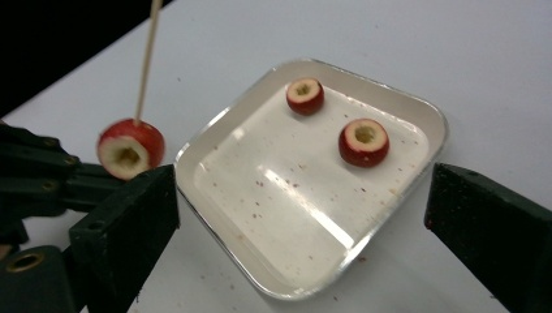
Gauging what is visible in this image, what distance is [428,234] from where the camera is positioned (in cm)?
15.2

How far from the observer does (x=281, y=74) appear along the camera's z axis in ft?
0.819

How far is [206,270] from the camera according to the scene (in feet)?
0.590

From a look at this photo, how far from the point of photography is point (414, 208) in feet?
0.531

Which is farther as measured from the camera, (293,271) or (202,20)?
(202,20)

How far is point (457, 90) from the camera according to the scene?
19.8 centimetres

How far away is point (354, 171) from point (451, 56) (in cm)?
12.6

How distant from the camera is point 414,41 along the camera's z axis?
0.785 ft

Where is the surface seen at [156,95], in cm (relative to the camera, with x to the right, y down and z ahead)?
(-13.5, -6.8, 32.0)

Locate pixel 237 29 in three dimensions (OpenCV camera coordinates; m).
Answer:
(-0.047, -0.157, 0.350)

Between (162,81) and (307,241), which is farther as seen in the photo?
(162,81)

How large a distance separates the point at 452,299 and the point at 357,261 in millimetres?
46

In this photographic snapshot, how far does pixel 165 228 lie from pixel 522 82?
0.761 ft

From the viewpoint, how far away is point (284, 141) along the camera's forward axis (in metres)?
0.216

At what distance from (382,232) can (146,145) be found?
134mm

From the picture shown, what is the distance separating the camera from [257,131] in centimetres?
23.3

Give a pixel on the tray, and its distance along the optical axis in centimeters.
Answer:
(417, 103), 18.2 centimeters
